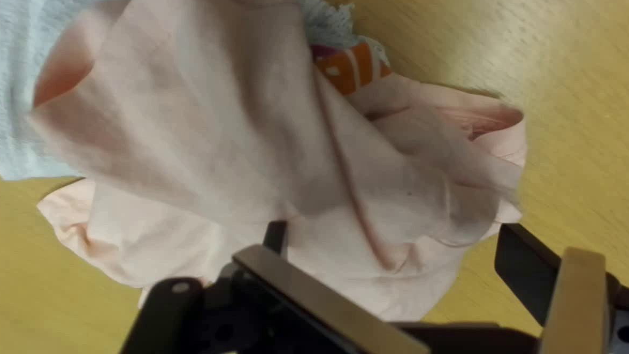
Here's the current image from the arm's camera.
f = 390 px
what is distance of the peach shirt at x=232, y=120 to the camera
Answer:
156 mm.
how far away is point x=142, y=324 from the camera in this shot
Answer:
89 mm.
I'd like the distance from the camera to point x=575, y=38.
Answer:
214 mm.
Range to point x=364, y=22?
Answer:
225 mm.
Roughly how much farther back than point x=266, y=237 is point x=70, y=278?
Answer:
216 mm.
Between the peach shirt at x=232, y=120 and point x=127, y=74, how far is it?
Answer:
46 mm.
